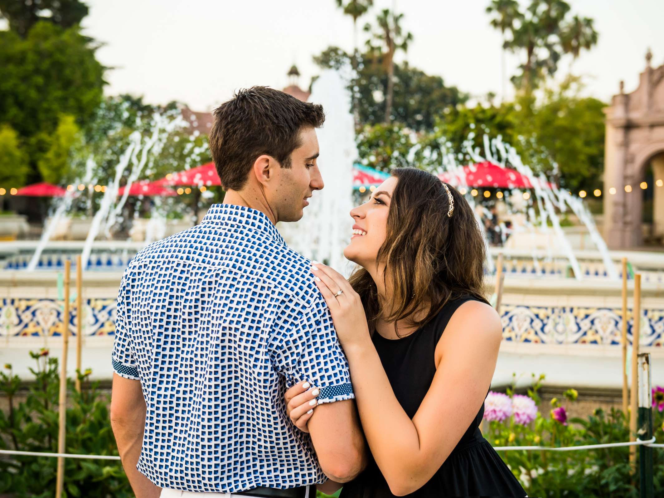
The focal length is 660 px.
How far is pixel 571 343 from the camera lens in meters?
6.98

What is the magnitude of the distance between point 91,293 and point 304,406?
20.7ft

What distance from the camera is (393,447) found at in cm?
170

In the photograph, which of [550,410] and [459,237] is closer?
[459,237]

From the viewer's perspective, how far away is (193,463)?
1.71 m

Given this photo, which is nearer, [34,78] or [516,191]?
[516,191]

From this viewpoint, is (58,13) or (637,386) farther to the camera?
(58,13)

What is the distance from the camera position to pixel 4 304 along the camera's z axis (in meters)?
7.03

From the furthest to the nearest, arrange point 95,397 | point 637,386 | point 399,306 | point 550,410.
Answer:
1. point 550,410
2. point 95,397
3. point 637,386
4. point 399,306

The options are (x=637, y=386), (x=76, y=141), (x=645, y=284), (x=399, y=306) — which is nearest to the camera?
(x=399, y=306)

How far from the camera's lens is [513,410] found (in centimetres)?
400

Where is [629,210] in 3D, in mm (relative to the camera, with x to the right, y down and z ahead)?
(13359, -1710, 29741)

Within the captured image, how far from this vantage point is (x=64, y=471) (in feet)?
12.5

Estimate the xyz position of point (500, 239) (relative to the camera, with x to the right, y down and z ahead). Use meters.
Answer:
(5.71, -0.31, 22.48)

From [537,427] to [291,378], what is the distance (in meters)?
2.96

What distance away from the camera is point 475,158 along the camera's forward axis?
26.0m

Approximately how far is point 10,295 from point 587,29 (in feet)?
152

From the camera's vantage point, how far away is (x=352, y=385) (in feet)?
5.63

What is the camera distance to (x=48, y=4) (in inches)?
2044

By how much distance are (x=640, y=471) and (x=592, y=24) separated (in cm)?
4839

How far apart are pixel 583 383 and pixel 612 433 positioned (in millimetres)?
1415

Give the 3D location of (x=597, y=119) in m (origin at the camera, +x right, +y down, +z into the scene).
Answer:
(14.62, -7.14, 36.40)

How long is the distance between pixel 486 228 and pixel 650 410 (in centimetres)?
1838
